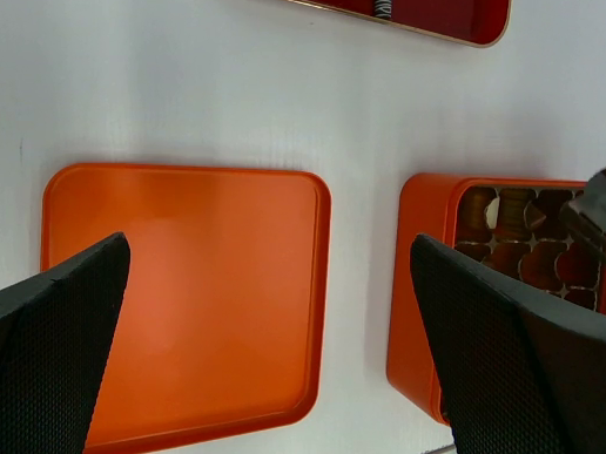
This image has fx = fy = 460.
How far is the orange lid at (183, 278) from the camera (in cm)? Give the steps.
Actual size ≈ 18.7 cm
Endpoints: (178, 444), (188, 168)
Apparent size = √((188 − 178)² + (444 − 168)²) = 276 px
Distance = focal length × actual size / apparent size = 460 × 18.7 / 276 = 31.2 cm
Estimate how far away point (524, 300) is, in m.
0.091
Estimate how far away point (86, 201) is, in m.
0.276
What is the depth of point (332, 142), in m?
0.338
